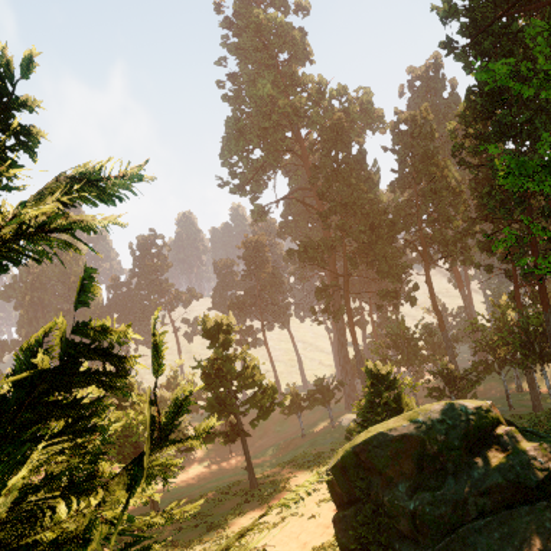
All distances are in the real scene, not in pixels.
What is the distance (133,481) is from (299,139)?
56.4m

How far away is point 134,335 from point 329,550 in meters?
18.1

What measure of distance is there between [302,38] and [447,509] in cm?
5821

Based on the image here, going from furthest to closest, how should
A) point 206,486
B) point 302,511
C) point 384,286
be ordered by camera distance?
point 384,286, point 206,486, point 302,511

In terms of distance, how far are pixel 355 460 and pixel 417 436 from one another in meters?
2.05

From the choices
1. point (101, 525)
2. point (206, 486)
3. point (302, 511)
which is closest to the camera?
point (101, 525)

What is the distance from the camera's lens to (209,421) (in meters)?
2.87

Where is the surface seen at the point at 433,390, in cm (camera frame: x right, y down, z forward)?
(1142, 828, 3149)

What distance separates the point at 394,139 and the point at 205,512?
123 ft

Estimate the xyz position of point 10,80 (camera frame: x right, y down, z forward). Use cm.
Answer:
(-186, -139, 377)

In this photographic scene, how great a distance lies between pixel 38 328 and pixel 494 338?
71868mm

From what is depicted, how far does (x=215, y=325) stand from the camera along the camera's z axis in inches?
1196

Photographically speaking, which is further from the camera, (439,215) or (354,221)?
(354,221)

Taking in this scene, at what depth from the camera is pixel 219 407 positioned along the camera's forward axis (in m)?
27.6

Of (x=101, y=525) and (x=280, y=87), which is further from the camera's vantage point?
(x=280, y=87)

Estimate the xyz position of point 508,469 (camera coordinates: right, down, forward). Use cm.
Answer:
(578, 482, 1045)

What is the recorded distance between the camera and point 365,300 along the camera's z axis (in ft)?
210

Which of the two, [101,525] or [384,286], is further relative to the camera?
[384,286]

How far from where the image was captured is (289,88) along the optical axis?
172ft

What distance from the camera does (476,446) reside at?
11339 mm

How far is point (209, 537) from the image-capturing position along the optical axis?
2355 centimetres

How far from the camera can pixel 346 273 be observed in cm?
4608

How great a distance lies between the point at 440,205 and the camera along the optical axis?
141 feet
